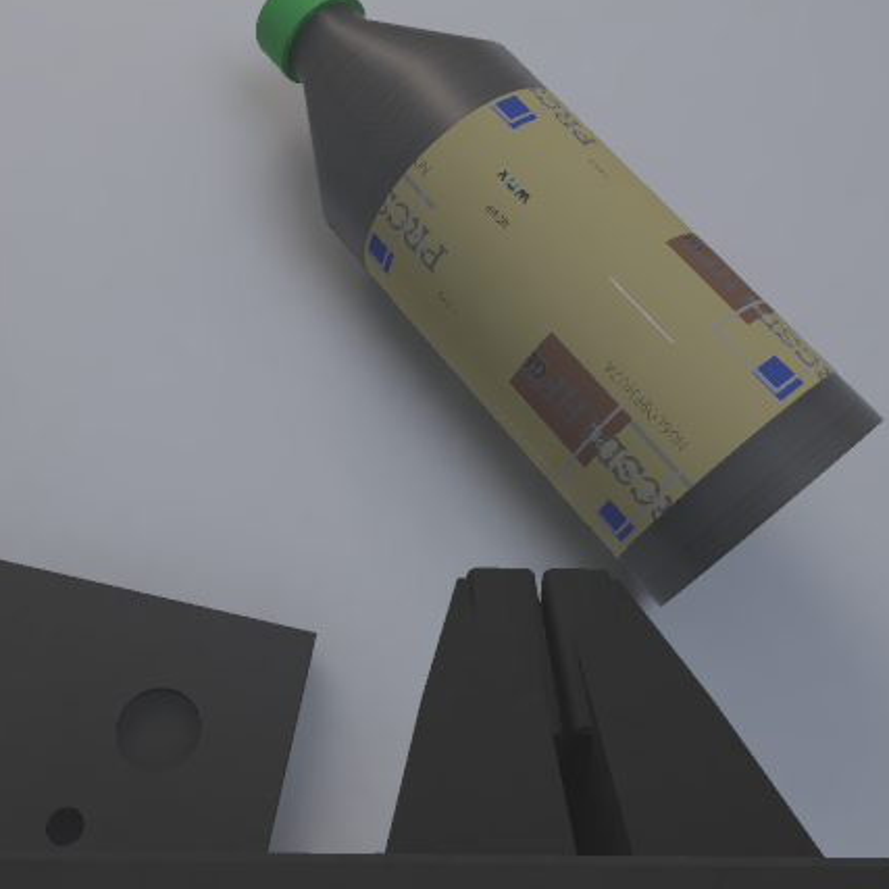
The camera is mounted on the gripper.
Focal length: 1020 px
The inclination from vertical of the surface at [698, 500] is 36°.
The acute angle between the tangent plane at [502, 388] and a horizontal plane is 88°.
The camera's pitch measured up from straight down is 31°.
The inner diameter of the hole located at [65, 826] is 0.3 inches.
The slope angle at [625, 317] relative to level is 27°.
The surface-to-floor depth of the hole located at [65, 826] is 0.2 inches.
